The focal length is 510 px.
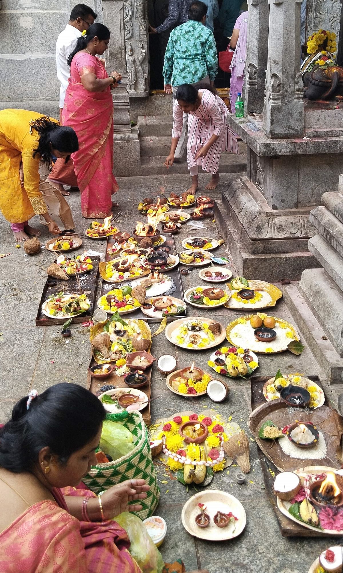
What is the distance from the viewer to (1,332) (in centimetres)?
443

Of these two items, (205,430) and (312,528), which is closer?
(312,528)

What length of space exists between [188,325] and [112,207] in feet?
10.8

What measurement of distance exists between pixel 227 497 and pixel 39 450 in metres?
1.30

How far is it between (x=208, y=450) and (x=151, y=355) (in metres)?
1.07

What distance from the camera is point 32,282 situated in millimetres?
5258

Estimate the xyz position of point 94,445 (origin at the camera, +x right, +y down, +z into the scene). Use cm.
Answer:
(-29, 59, 190)

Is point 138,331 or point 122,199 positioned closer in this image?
point 138,331

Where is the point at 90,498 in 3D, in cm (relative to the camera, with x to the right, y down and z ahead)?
(-35, 93, 222)

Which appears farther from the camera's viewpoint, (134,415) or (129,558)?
(134,415)

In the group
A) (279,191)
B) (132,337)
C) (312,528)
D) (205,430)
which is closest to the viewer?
(312,528)

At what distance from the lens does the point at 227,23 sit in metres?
9.66

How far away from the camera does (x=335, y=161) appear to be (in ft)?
16.1

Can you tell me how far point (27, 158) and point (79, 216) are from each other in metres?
1.48

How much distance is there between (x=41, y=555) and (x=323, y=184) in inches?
170

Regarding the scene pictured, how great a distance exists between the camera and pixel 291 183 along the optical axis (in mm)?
4973

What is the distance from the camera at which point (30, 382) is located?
3.75 m

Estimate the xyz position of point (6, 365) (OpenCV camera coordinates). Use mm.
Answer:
(-1281, 618, 3961)

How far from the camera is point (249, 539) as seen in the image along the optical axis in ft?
8.27

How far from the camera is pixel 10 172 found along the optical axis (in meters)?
5.90

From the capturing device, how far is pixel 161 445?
3014 millimetres

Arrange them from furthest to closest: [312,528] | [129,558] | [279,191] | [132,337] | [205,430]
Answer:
[279,191]
[132,337]
[205,430]
[312,528]
[129,558]

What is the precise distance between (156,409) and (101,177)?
4039 millimetres
